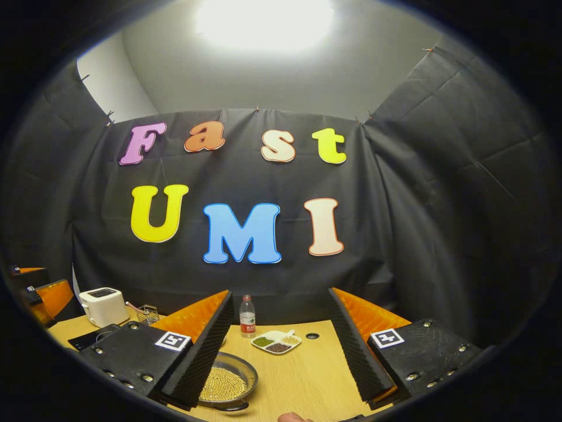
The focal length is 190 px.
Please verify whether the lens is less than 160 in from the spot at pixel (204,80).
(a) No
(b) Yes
(b)
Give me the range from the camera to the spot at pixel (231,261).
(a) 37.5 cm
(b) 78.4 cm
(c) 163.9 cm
(b)
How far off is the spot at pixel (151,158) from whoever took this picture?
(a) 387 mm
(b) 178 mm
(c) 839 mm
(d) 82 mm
(c)
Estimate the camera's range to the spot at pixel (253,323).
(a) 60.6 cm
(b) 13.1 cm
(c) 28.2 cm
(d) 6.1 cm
(a)
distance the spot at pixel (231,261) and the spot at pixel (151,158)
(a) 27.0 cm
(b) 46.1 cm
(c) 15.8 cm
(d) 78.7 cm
(d)
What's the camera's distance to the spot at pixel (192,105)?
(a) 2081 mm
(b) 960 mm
(a)
